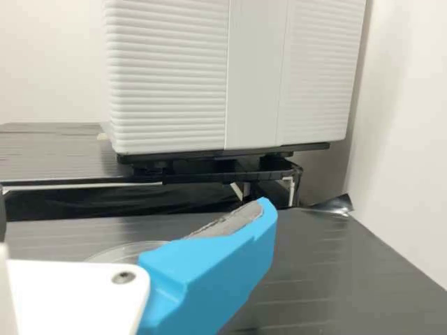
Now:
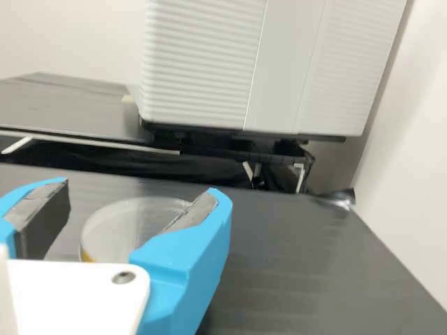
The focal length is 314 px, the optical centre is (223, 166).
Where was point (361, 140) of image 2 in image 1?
[345, 145]
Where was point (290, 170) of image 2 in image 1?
[280, 185]
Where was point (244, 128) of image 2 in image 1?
[225, 148]
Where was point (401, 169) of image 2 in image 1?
[391, 167]
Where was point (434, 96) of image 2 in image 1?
[411, 89]
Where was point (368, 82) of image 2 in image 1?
[342, 85]
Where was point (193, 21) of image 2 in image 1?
[156, 46]
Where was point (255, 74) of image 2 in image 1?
[228, 91]
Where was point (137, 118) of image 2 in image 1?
[113, 153]
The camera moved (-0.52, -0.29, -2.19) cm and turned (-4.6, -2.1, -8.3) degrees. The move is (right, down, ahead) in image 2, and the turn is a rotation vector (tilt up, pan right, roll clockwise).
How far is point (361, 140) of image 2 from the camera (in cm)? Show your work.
Match in image 1: (345, 145)
Lens distortion: small
Corrected for the turn = (345, 145) rotated by (4.6, 2.1, 8.3) degrees = (363, 138)
Shift in x = 363 − 361 = 2 px, too small to triangulate
Depth by eye ≈ 54.9 cm
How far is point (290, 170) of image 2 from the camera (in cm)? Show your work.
Match in image 1: (280, 185)
Lens distortion: small
Corrected for the turn = (280, 185) rotated by (4.6, 2.1, 8.3) degrees = (290, 169)
Shift in y = 169 − 170 = -1 px, too small to triangulate
Depth by eye ≈ 66.9 cm
